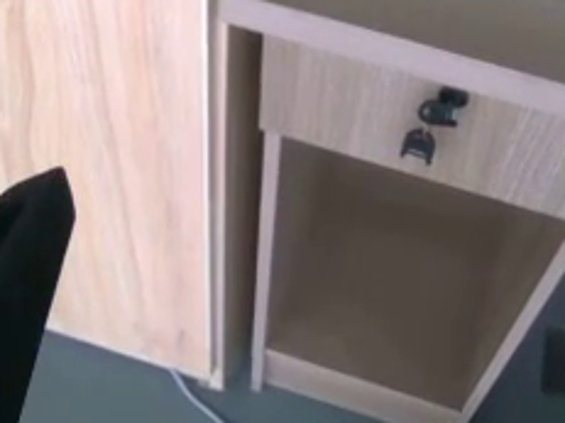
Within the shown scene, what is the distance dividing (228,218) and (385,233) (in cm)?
40.1

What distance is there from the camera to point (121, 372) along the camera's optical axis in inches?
44.22

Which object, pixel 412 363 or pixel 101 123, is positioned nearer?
pixel 101 123

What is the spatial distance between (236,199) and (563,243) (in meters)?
0.306

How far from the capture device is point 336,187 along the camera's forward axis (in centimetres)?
117.0

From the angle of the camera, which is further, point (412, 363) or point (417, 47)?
point (412, 363)

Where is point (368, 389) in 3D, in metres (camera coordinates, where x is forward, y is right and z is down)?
(1.030, 0.109, 0.230)

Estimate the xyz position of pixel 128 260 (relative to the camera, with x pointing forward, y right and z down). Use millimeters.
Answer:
(872, -165, 53)

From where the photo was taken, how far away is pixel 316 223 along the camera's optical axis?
1.118m

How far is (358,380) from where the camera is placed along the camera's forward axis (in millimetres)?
1013

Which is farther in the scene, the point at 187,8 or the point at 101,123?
the point at 101,123

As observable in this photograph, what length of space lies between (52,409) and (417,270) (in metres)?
0.527

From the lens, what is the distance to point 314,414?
1111mm

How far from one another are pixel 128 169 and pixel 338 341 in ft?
1.356

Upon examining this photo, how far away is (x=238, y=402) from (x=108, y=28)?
0.637 m

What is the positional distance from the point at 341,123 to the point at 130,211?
0.863ft

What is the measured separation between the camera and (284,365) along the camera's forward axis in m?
1.048

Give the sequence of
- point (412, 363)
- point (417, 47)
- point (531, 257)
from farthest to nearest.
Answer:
1. point (412, 363)
2. point (531, 257)
3. point (417, 47)

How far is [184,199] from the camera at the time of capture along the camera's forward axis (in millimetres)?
762

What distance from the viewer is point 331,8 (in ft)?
1.847

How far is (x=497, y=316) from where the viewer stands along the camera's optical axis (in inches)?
36.28

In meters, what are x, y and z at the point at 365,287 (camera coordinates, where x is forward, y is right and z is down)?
(1.088, 0.112, 0.103)

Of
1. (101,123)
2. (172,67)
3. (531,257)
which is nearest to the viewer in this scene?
(172,67)
